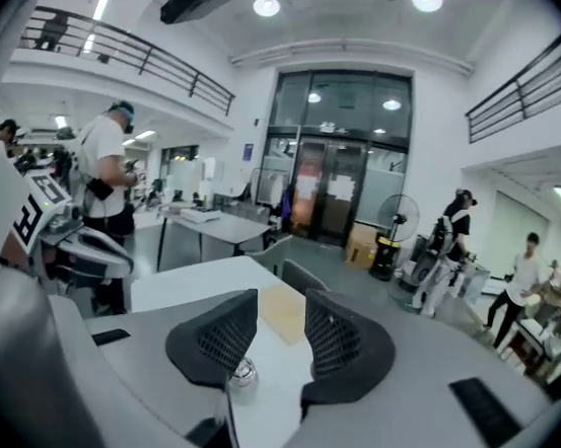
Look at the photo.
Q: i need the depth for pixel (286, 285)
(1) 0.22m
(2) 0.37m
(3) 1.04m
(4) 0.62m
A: 4
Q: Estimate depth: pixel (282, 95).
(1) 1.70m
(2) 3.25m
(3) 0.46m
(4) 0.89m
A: 2
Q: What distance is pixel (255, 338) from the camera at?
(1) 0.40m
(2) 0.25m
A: 1
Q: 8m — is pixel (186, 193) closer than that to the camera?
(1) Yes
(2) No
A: 1
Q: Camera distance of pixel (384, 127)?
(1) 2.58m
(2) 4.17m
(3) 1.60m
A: 1
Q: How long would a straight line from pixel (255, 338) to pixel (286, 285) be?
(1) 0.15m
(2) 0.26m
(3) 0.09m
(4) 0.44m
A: 2
